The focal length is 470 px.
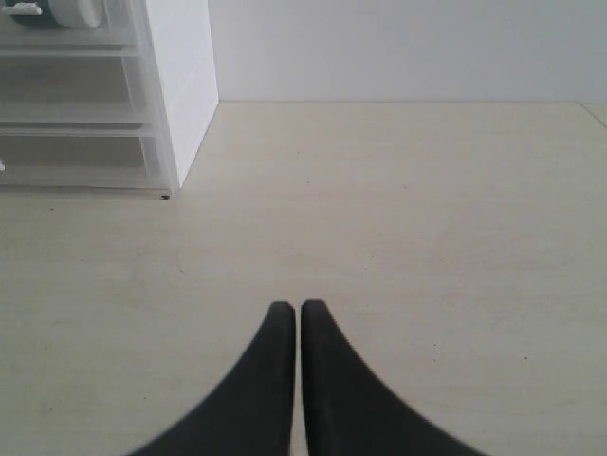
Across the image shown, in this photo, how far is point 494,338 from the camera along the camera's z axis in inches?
12.88

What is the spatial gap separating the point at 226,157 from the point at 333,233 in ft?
0.602

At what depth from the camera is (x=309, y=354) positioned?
9.0 cm

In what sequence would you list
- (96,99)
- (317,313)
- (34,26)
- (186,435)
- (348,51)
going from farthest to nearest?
1. (348,51)
2. (96,99)
3. (34,26)
4. (317,313)
5. (186,435)

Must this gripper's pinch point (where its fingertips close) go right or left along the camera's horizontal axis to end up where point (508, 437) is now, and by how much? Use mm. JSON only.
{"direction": "right", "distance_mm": 119}

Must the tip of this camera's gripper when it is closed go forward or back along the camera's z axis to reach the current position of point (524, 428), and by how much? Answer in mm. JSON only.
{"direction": "forward", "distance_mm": 155}

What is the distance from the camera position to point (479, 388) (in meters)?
0.296

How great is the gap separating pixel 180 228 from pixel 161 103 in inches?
4.55

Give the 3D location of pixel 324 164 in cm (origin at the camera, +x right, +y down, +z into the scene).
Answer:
(2.5, -4.9, 52.5)

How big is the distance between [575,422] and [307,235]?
0.235m

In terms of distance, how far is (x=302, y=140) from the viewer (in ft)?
1.884

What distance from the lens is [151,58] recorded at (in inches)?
15.93

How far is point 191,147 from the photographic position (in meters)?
0.520

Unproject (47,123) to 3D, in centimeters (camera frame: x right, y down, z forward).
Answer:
(-23.9, -7.9, 44.3)

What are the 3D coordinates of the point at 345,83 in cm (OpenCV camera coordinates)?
(6.0, -17.3, 64.9)

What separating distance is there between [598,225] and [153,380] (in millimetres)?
399

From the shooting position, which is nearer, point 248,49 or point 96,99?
point 96,99

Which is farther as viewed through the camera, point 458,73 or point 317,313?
point 458,73

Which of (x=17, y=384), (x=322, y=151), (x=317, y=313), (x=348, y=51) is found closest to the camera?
(x=317, y=313)

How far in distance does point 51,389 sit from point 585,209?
18.47 inches

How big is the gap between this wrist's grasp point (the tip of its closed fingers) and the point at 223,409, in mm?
51

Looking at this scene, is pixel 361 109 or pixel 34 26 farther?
pixel 361 109

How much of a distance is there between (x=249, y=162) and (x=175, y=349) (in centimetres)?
25.7

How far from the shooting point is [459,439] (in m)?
0.270

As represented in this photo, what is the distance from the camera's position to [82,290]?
368 millimetres

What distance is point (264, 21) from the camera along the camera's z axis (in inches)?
23.88

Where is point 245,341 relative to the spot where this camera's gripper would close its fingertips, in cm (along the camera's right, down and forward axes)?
(-3.9, 6.1, 20.6)
